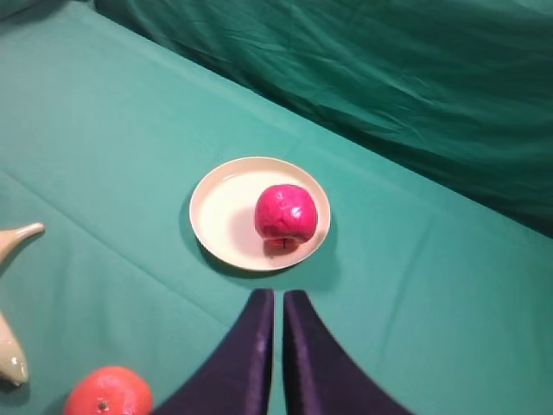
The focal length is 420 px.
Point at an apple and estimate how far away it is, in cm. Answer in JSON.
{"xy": [285, 215], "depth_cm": 47.6}
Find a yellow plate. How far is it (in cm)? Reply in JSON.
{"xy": [220, 203], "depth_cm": 56.6}
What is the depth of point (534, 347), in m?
0.500
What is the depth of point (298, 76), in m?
0.661
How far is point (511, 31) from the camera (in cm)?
46.8
